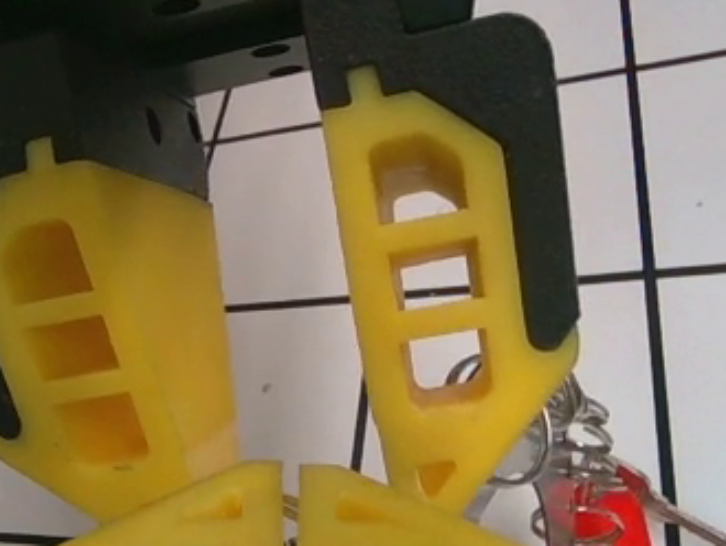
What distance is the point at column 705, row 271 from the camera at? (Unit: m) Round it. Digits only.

0.30

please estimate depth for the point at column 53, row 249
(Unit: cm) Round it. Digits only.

11

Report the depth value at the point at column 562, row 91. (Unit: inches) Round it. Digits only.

15

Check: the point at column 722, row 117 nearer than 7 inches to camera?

nope

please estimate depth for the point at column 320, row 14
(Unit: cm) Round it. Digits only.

10

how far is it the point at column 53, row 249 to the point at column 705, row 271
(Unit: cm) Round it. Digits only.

25

